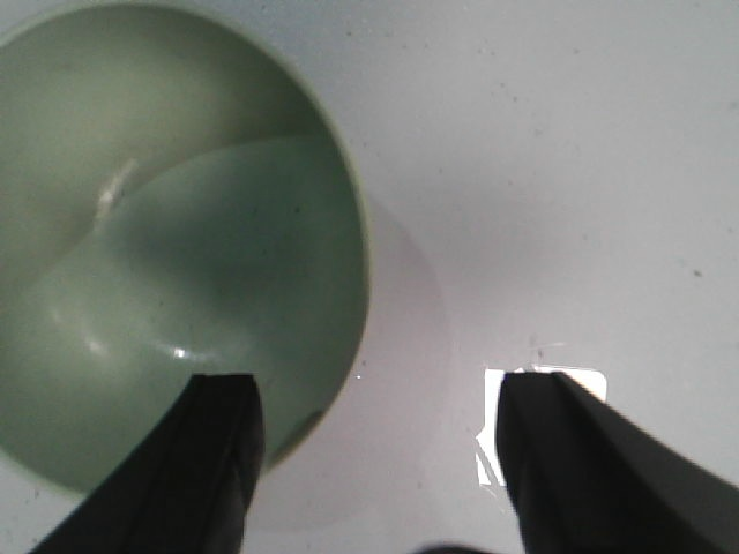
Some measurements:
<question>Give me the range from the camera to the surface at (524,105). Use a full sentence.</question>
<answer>The surface at (524,105) lies at roughly 20.1 cm from the camera.</answer>
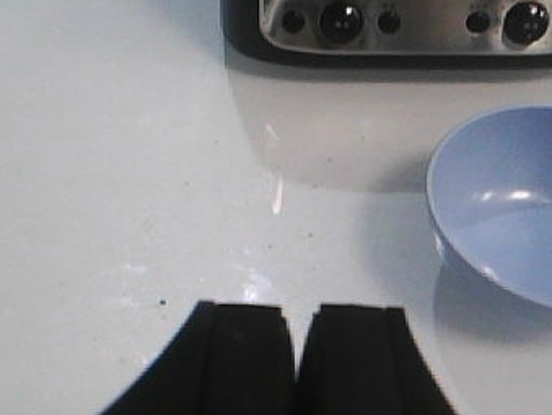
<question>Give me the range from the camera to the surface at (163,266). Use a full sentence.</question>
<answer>The surface at (163,266) lies at roughly 42.6 cm from the camera.</answer>
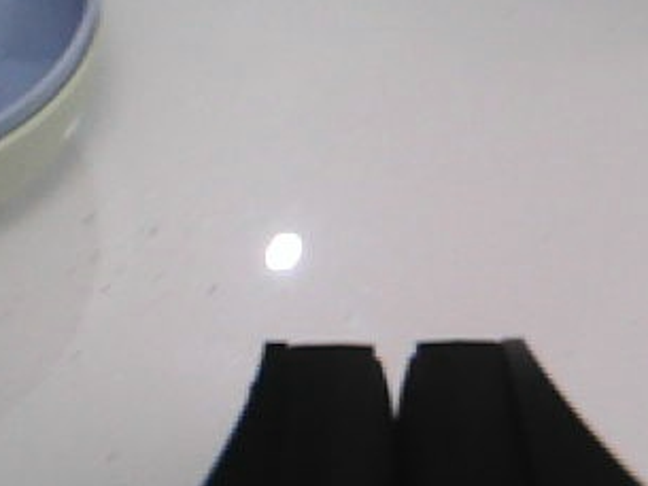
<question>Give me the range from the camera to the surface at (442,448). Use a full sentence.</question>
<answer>The surface at (442,448) lies at roughly 9.8 cm from the camera.</answer>
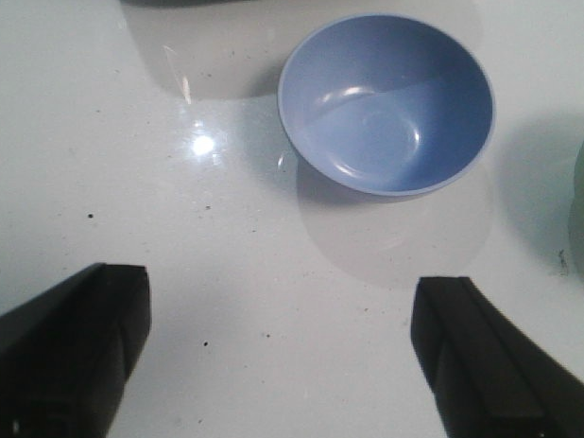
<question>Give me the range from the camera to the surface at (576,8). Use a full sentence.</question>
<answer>The surface at (576,8) lies at roughly 37.9 cm from the camera.</answer>
